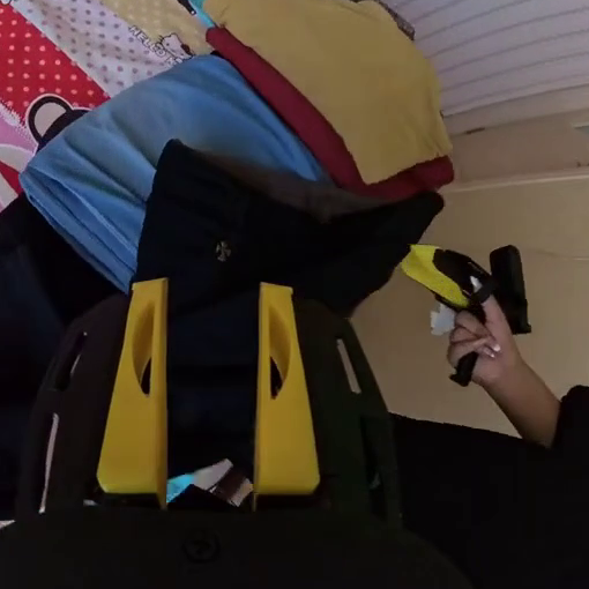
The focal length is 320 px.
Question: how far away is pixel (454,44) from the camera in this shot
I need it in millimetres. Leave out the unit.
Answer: 1559

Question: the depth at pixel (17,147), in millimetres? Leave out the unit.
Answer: 231

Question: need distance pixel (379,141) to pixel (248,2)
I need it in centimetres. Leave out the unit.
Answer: 21.9

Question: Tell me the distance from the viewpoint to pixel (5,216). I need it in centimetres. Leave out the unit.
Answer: 20.8

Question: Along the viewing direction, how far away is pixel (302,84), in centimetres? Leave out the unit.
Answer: 31.1

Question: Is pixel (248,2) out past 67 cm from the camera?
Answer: no

